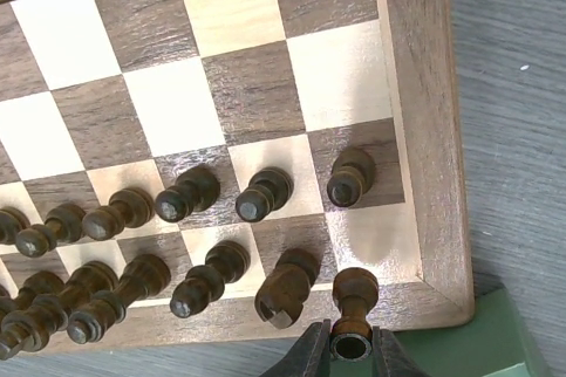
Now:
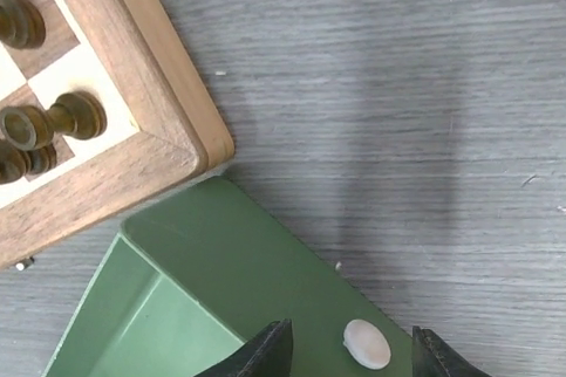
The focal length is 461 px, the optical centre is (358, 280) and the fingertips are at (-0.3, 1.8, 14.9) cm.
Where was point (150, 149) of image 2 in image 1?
[423, 297]
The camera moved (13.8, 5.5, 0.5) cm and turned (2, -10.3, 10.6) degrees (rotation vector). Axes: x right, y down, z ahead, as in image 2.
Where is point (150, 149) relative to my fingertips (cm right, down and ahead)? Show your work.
Same point in image 1: (423, 297)
Lens distortion: small
With the camera's turn undone = (423, 297) rotated by (-2, 10.3, -10.6) degrees = (514, 293)
Parallax in x = 514 - 150 = 364 px
Pixels from centre = 514 - 358 = 156 px
Depth = (focal length * move right - pixels from centre * move ahead) / parallax = (461 * 13.8 - 156 * 0.5) / 364 = (6361.8 - 78) / 364 = 6283.8 / 364 = 17.3 cm
Right of the camera = (x - centre x) * depth / focal length = (150 - 358) * 17.3 / 461 = -7.8 cm
Down from the camera = (y - centre y) * depth / focal length = (149 - 280) * 17.3 / 461 = -4.9 cm
Offset = (right, down, depth) - fingertips = (-7.8, -4.9, 17.3) - (-0.3, 1.8, 14.9) = (-7.5, -6.7, 2.4) cm
Between the fingers? no
